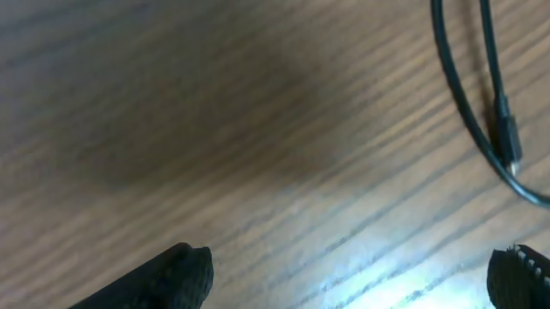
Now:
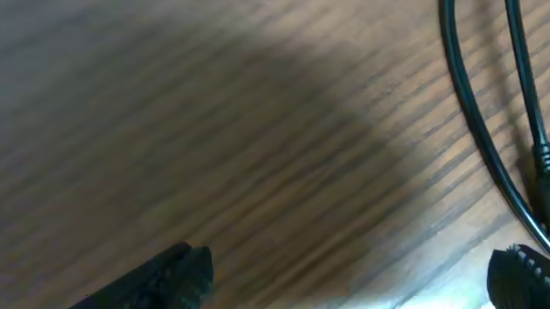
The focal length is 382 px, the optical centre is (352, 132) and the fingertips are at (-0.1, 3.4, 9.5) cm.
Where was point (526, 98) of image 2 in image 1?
[490, 66]
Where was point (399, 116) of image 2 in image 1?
[398, 74]
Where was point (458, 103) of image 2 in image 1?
[441, 66]
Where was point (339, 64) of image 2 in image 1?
[356, 33]
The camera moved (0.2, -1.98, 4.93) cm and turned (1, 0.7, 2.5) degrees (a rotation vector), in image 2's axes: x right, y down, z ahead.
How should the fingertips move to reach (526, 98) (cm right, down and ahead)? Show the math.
In image 1: (490, 66)
Lens distortion: small
Corrected for the turn = (490, 66) rotated by (-1, -0.7, -2.5) degrees = (482, 67)
Shift in x = 482 − 526 = -44 px
Pixels from centre = 482 − 352 = 130 px
Depth = (focal length × move right − pixels from centre × move ahead) / shift = (382 × 0.2 − 130 × 4.93) / (-44) = (76.4 − 640.9) / (-44) = -564.5 / (-44) = 12.8 cm
Right of the camera = (x − centre x) × depth / focal length = (526 − 352) × 12.8 / 382 = 5.8 cm
Down from the camera = (y − centre y) × depth / focal length = (98 − 132) × 12.8 / 382 = -1.1 cm
From the fingertips = (right, down, depth) − fingertips = (5.8, -1.1, 12.8) − (-0.1, 3.4, 9.5) = (5.9, -4.5, 3.3) cm
Would the fingertips close on that exact spot? no
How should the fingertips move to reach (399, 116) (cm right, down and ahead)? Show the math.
In image 1: (398, 74)
Lens distortion: small
Corrected for the turn = (398, 74) rotated by (-1, -0.7, -2.5) degrees = (391, 79)
Shift in y = 79 − 116 = -37 px
Pixels from centre = 79 − 132 = -53 px
Depth = (focal length × move down − pixels from centre × move ahead) / shift = (382 × (-1.98) − (-53) × 4.93) / (-37) = (-756.36 − (-261.29)) / (-37) = -495.07 / (-37) = 13.4 cm
Right of the camera = (x − centre x) × depth / focal length = (399 − 352) × 13.4 / 382 = 1.6 cm
Down from the camera = (y − centre y) × depth / focal length = (116 − 132) × 13.4 / 382 = -0.6 cm
From the fingertips = (right, down, depth) − fingertips = (1.6, -0.6, 13.4) − (-0.1, 3.4, 9.5) = (1.7, -4.0, 3.9) cm
Would the fingertips close on that exact spot? no
